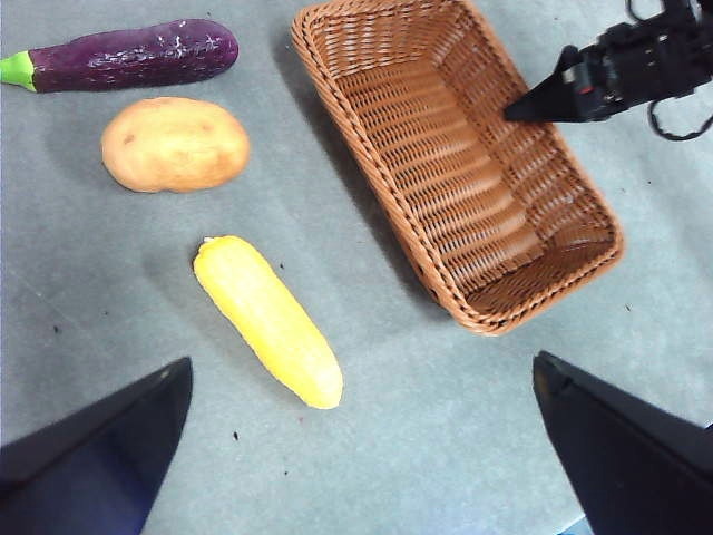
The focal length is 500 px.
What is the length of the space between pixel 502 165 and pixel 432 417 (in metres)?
0.247

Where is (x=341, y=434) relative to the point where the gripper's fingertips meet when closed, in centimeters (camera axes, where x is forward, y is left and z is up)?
(21.3, 1.6, -8.6)

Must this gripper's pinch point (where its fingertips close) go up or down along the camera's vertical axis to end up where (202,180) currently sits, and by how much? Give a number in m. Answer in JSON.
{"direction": "up", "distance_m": 0.087}

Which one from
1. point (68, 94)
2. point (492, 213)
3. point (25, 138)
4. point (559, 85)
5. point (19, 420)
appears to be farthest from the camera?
point (492, 213)

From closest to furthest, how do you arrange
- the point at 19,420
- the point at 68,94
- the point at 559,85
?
the point at 19,420
the point at 68,94
the point at 559,85

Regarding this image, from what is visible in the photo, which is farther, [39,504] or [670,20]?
[670,20]

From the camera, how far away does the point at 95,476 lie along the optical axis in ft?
0.291

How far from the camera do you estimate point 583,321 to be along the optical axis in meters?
0.474

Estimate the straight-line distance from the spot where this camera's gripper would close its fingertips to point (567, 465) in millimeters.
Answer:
52

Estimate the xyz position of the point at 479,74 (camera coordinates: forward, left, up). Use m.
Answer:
(0.495, -0.112, 0.190)

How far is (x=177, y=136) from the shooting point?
326mm

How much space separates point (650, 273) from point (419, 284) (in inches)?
11.13

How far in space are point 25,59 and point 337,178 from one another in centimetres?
23.2

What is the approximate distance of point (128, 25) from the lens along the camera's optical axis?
0.407 metres

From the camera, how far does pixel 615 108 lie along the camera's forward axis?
1.304 feet

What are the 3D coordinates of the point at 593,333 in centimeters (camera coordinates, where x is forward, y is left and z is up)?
(47.3, -21.2, -6.1)

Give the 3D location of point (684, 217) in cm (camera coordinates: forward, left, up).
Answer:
(60.0, -37.7, 6.0)

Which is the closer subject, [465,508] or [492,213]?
[465,508]

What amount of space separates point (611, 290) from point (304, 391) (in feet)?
1.117

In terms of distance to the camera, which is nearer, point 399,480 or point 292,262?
point 399,480

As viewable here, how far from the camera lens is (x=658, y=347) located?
0.500 metres

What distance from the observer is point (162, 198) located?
362mm

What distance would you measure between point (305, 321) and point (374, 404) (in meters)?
0.084

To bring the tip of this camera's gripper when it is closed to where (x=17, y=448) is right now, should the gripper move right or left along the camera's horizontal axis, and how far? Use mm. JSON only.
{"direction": "left", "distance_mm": 58}

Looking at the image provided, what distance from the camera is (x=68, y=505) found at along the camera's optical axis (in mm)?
82

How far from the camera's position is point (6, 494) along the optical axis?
0.070 m

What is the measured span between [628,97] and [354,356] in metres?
0.285
